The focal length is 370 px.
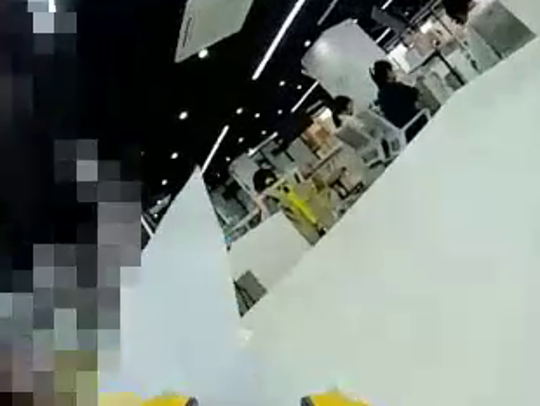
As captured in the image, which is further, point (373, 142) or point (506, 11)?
point (373, 142)

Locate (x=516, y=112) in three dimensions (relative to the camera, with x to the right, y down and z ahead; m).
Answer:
(0.325, -0.125, 0.393)

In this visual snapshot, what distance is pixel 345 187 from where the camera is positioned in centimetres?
512.3

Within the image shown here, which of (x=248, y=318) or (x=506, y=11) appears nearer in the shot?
(x=248, y=318)

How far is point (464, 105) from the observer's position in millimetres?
697

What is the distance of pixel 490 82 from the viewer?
0.681m

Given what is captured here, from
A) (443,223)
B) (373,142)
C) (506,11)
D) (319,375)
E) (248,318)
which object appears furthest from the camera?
(373,142)

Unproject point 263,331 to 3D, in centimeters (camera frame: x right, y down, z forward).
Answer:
(-0.6, 15.6, 42.5)

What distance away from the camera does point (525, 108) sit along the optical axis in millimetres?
377

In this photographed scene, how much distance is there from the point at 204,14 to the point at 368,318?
344.3 cm

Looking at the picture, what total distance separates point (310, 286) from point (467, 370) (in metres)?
0.316

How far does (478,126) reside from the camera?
0.482 metres

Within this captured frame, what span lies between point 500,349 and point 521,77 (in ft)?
1.867

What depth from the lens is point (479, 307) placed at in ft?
0.577

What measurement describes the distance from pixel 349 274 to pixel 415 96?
302.4cm

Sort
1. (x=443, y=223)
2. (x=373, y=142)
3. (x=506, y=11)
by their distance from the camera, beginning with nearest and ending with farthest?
(x=443, y=223), (x=506, y=11), (x=373, y=142)

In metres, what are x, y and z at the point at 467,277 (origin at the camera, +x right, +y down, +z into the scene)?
(0.129, 0.046, 0.210)

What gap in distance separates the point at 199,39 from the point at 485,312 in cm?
379.5

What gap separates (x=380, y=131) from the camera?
3250mm

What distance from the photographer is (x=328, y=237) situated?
24.29 inches

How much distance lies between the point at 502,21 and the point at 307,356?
2334 millimetres

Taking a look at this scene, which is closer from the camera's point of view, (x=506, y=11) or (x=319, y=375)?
(x=319, y=375)

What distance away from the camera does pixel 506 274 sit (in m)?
0.180
